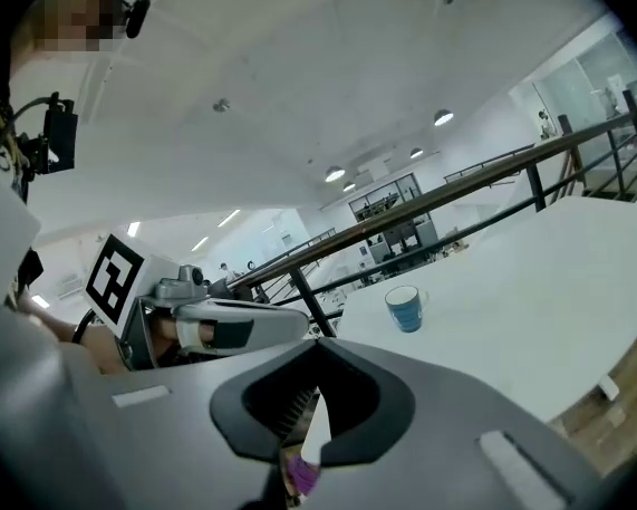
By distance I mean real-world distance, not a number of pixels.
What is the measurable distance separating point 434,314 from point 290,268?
73.0cm

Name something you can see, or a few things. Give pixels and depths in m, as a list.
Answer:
- cup (405, 308): 0.326 m

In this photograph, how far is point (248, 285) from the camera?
1022 mm

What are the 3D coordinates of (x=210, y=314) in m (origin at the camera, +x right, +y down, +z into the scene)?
(-0.080, 0.044, 0.109)

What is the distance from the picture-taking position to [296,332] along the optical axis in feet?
0.446

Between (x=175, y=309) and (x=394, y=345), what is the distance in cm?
41.0

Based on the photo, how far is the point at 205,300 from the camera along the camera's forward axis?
15.2cm

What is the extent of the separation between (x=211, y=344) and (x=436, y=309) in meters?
0.472

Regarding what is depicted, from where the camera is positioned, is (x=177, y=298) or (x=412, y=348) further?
(x=412, y=348)

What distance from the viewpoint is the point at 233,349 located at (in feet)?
0.355

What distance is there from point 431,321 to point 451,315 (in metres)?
0.051

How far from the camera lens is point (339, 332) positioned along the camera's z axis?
0.497 metres

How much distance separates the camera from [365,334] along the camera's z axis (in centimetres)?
43.3

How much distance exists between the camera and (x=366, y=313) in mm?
527

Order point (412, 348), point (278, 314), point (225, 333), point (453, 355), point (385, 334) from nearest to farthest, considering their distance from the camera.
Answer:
1. point (225, 333)
2. point (278, 314)
3. point (453, 355)
4. point (412, 348)
5. point (385, 334)

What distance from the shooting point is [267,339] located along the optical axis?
121 millimetres

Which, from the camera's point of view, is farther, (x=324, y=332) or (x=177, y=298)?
(x=324, y=332)

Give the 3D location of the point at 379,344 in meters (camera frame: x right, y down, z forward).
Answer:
(0.150, 0.218, 0.370)
